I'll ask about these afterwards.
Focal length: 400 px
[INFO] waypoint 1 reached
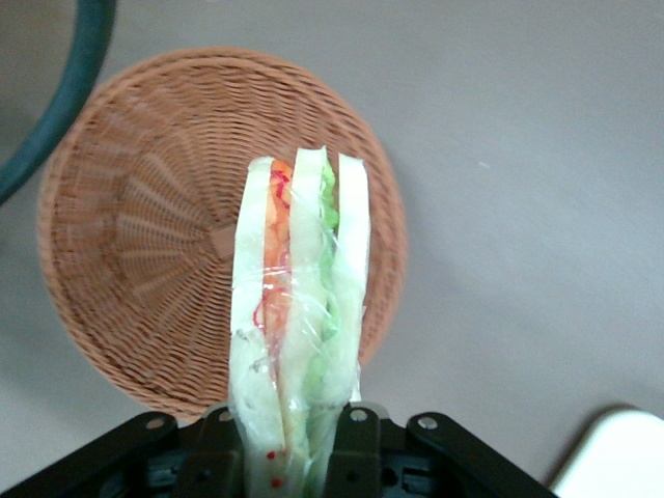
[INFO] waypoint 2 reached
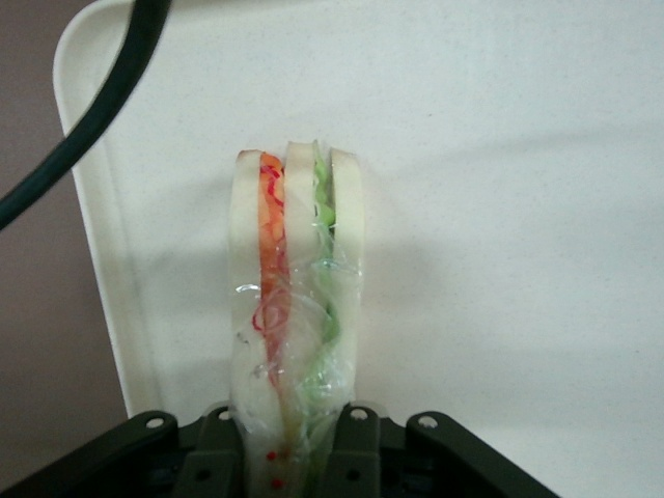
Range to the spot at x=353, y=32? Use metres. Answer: 0.164
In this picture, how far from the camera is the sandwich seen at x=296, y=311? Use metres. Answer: 0.124
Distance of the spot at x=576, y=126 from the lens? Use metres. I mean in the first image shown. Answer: 0.318
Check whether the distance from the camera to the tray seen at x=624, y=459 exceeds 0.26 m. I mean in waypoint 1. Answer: yes
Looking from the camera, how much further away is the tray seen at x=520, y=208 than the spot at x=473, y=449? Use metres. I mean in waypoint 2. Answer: 0.072
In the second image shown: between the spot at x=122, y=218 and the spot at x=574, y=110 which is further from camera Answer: spot at x=122, y=218
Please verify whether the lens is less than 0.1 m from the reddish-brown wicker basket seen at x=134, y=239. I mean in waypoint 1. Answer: no
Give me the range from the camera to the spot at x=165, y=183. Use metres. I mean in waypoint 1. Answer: 0.348
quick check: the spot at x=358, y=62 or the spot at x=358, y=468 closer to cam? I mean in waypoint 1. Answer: spot at x=358, y=468
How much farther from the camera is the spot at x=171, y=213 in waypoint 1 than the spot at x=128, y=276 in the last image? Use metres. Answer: 0.158
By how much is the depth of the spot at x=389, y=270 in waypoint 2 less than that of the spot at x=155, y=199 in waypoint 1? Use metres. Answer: 0.169
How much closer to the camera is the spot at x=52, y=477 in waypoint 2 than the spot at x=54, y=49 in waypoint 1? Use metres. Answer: 0.267
